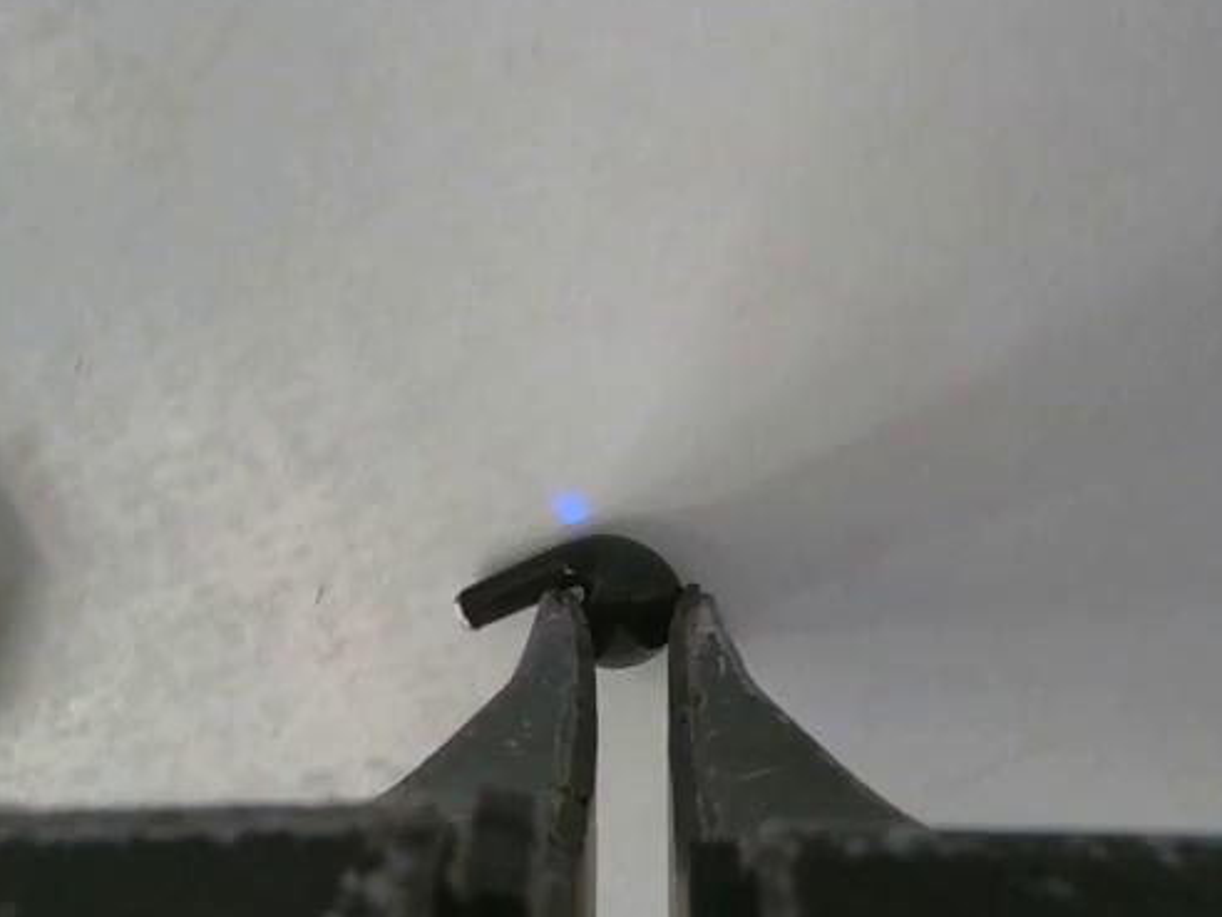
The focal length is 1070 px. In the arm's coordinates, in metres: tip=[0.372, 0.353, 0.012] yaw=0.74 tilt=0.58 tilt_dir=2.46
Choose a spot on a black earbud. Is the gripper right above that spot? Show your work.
Black earbud: pixel (597, 572)
Where the gripper would land: (637, 604)
Gap right in the image ≈ -0.005 m
Gap up in the image ≈ 0.006 m
Image right, in the arm's axes = (cos(yaw), sin(yaw)) = (cos(0.74), sin(0.74)) = (0.738, 0.674)
Image up, in the arm's axes = (-sin(yaw), cos(yaw)) = (-0.674, 0.738)
Move = gap right × image right + gap up × image up = -0.005 × (0.738, 0.674) + 0.006 × (-0.674, 0.738) = (-0.008, 0.001) m
Target = tip + move = (0.372, 0.353) + (-0.008, 0.001) = (0.364, 0.354) m
Length of the move = √((-0.008)² + 0.001²) = 0.008 m
Lined up (within 0.02 m)? 0.008 < 0.02, so yes
